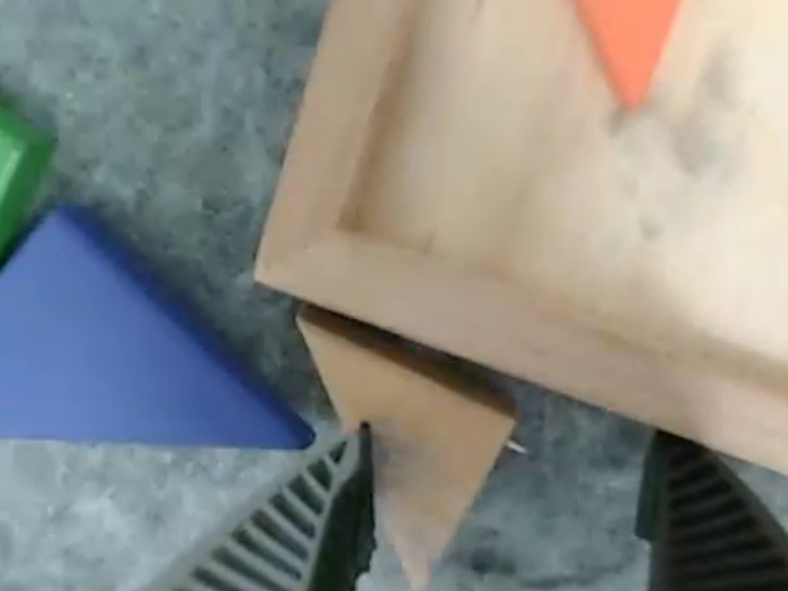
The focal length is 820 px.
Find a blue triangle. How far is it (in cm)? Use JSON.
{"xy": [73, 348], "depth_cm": 12.0}
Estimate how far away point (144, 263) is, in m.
0.125
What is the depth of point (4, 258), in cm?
12.4
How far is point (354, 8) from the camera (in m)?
0.104
